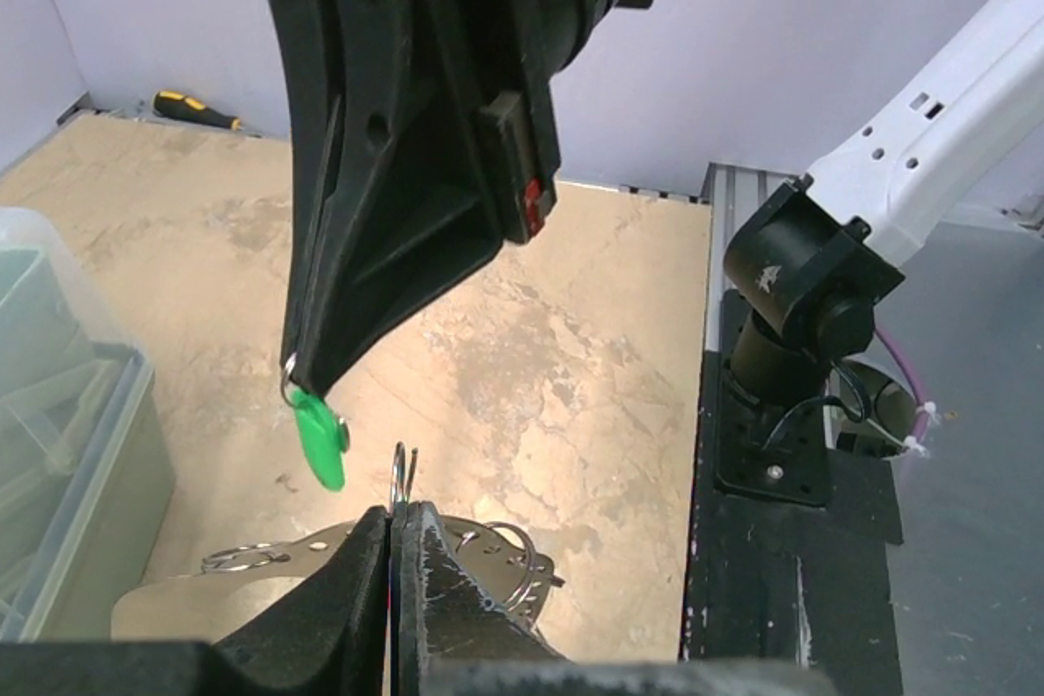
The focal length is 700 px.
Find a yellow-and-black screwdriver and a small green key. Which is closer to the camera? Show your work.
Yellow-and-black screwdriver: pixel (182, 107), depth ≈ 81.3 cm
Small green key: pixel (321, 425), depth ≈ 22.4 cm
Depths: 22.4 < 81.3
Closer: small green key
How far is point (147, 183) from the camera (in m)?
0.705
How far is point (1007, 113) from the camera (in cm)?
34.1
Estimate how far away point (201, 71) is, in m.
0.796
